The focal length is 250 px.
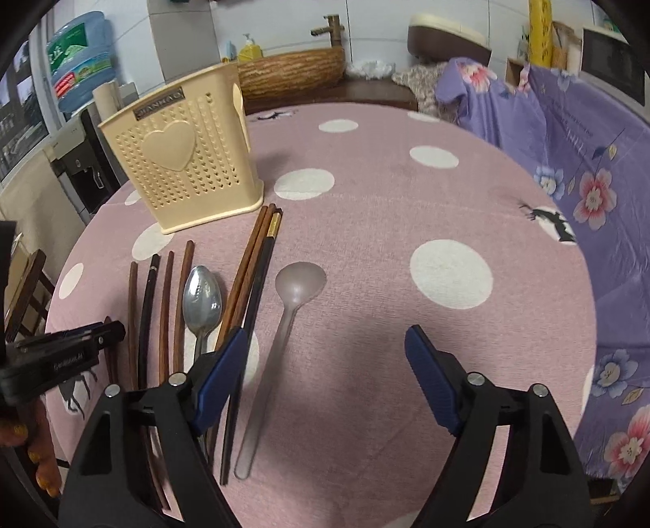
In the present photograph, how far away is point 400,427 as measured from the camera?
0.113 m

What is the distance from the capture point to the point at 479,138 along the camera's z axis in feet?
1.138

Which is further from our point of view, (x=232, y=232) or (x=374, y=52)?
(x=374, y=52)

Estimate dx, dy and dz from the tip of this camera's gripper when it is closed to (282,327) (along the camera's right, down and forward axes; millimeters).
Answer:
(-30, 7, 32)

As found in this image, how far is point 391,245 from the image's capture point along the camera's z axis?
201 millimetres

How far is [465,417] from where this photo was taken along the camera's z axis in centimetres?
5.6

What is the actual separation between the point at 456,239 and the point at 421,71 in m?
0.774

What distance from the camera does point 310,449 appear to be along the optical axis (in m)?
0.110

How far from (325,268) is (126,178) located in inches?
35.22

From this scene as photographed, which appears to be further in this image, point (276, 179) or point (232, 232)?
point (276, 179)

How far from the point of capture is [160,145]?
0.172m

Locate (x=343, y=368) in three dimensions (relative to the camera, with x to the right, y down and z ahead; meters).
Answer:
(0.011, 0.064, 0.142)

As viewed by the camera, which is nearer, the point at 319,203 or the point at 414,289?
the point at 414,289

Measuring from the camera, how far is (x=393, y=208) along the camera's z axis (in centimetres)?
23.2

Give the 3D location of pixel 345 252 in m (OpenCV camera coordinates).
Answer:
(0.016, -0.008, 0.201)

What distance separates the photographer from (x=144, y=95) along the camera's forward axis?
1.886ft

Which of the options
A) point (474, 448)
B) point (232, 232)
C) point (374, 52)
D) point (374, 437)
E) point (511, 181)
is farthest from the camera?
point (374, 52)

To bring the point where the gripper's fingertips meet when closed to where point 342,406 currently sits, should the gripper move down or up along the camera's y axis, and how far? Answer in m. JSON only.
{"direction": "down", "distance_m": 0.046}

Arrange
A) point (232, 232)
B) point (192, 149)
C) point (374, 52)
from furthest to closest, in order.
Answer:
1. point (374, 52)
2. point (232, 232)
3. point (192, 149)

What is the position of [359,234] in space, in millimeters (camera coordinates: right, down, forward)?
(29, -24, 213)

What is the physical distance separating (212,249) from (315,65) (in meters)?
0.618

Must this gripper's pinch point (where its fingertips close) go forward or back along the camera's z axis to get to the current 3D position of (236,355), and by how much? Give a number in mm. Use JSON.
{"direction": "back", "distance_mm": 32}

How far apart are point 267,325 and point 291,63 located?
2.193 feet

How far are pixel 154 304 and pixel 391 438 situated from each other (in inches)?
8.43

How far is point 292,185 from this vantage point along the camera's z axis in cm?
27.6

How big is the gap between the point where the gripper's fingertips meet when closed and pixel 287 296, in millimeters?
55

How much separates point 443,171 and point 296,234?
20.0 centimetres
